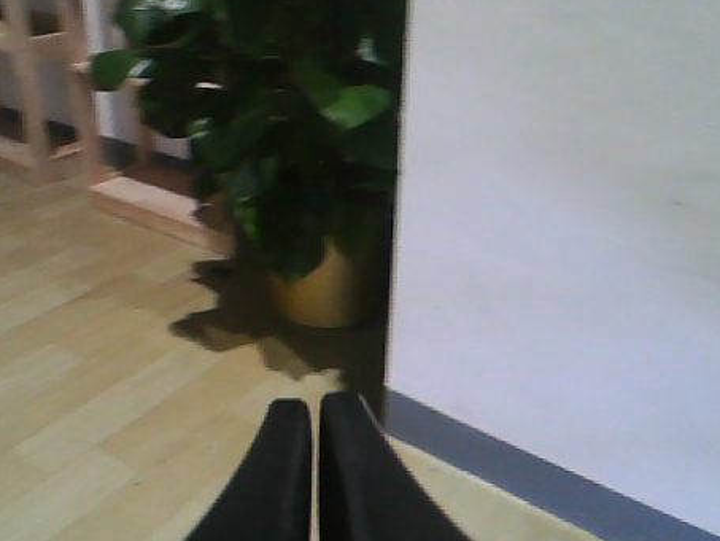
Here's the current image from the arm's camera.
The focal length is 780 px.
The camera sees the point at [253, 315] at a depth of 6.6 feet.
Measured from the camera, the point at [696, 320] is 3.8 feet away.
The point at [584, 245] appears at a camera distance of 4.0 feet.
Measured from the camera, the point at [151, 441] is 5.1 feet away.
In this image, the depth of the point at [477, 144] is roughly 4.1 feet.
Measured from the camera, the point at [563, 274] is 4.1 feet away.
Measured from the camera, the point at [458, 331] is 4.6 feet away.
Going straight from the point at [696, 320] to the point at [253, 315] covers 3.7 feet.
